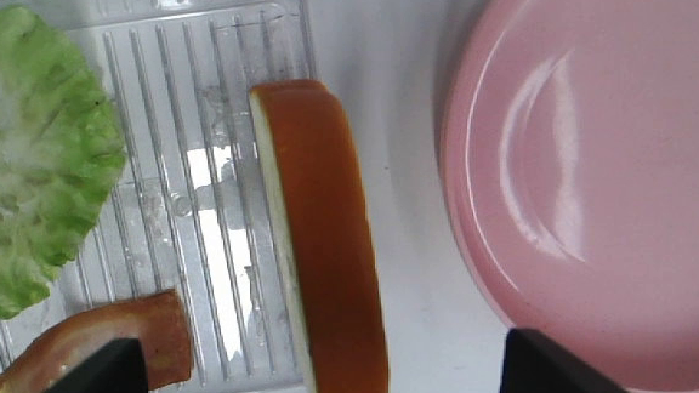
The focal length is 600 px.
If I drag the lettuce at (29, 157) straight away from the pinched bacon strip at (154, 320), which way does it move in the image, left or right?
A. right
B. left
=> B
Suppose this photo were printed on window glass so it reads correctly from indoors. Seen from indoors, is the pinched bacon strip at (154, 320) to the left or right of the lettuce at (29, 157)?
A. right
B. left
=> A
If you swept your eyes up from the bottom edge of the picture, which of the pinched bacon strip at (154, 320) or the lettuce at (29, 157) would you come to first?
A. the pinched bacon strip
B. the lettuce
=> A
